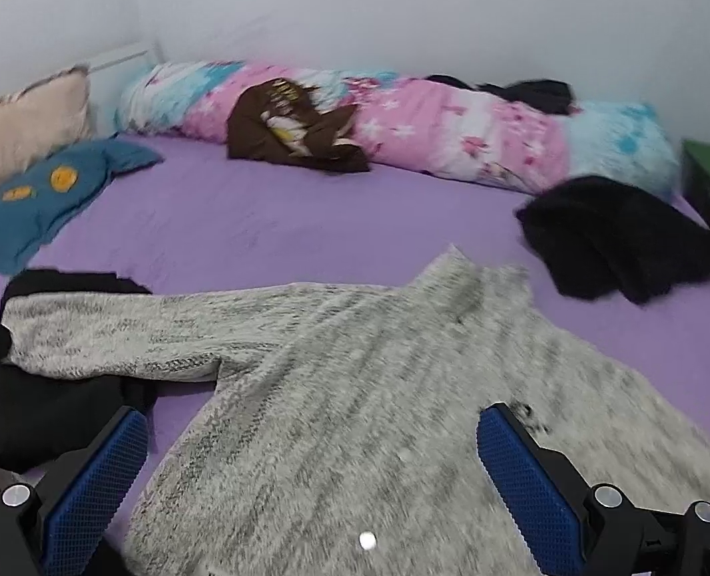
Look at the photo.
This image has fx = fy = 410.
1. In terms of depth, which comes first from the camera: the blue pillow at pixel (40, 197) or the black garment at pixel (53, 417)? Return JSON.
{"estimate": "black garment"}
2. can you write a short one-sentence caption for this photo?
a gripper reaches over a grey knit sweater laid out on a purple bed with other clothes scattered around.
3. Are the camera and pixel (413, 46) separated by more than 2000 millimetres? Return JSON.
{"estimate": false}
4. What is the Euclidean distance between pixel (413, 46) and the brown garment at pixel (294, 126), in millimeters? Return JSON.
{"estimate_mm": 565}
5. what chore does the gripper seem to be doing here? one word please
folding
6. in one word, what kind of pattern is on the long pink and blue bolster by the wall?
floral
